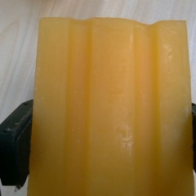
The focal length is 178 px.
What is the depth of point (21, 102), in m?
0.148
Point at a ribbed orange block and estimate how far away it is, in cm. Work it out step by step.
Pixel: (109, 110)
Edge pixels: (33, 107), (190, 107)
Size in the image = 190 − 33 = 157 px
Real size ≈ 6.8 cm
Depth = focal length × real size ÷ size in the image = 178 × 6.8 ÷ 157 = 7.7 cm
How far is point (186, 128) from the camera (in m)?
0.075
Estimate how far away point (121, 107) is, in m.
0.074
